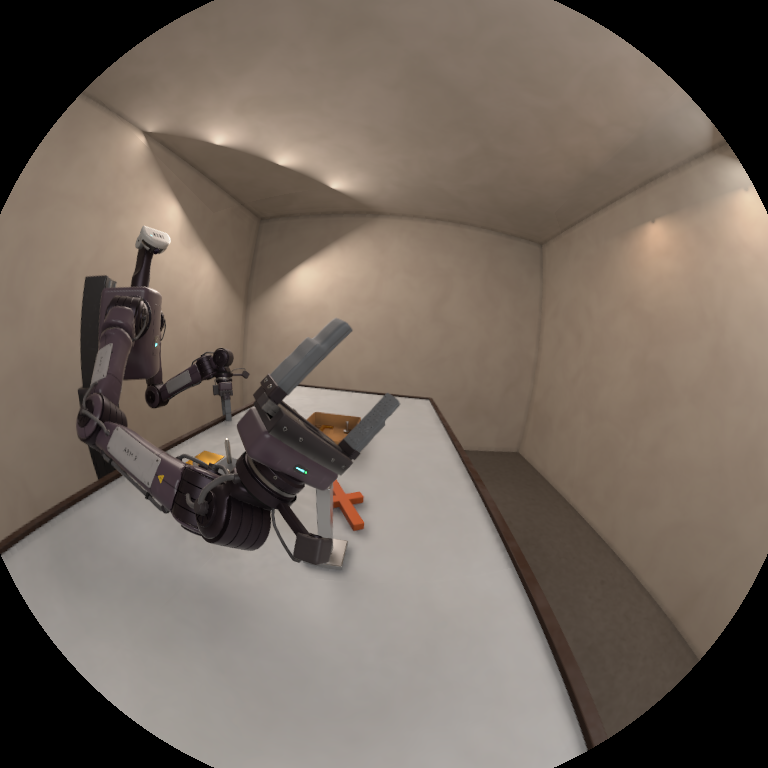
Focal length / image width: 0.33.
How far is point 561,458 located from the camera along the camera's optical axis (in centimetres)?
179.7

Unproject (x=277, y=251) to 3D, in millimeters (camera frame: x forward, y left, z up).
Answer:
(2370, 1181, 1469)

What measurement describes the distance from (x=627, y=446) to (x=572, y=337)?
111.0 centimetres

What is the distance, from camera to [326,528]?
0.936 ft

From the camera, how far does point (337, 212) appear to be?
2245 millimetres

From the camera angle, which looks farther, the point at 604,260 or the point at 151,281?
the point at 604,260

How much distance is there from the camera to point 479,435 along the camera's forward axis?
102.80 inches

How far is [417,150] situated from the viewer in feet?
3.882

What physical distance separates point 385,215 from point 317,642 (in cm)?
293.8

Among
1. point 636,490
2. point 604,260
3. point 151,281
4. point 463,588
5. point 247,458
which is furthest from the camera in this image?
point 604,260

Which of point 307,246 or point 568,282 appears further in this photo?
point 307,246

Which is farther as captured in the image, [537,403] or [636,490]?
[537,403]

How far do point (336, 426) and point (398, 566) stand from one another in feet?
1.880

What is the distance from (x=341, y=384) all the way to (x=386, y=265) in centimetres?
130.5

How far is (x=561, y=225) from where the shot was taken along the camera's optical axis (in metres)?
1.662

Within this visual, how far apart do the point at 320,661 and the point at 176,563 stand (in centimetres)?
23.2

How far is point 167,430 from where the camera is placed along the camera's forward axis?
57.91 inches

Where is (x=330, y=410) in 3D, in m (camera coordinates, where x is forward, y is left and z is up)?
(1.026, 0.221, -0.109)

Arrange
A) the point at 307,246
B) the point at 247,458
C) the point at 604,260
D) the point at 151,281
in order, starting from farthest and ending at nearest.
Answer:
the point at 307,246 > the point at 604,260 > the point at 151,281 > the point at 247,458

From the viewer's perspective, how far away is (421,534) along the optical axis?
36.9 centimetres

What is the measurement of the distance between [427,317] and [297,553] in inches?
96.79

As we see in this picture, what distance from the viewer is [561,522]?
4.326 ft

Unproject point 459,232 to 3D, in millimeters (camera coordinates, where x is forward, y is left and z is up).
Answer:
(2257, -795, 1596)
